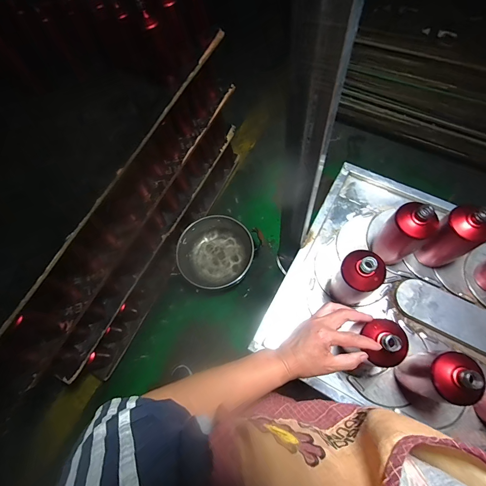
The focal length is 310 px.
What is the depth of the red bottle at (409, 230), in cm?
64.4
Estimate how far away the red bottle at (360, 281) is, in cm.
60.3
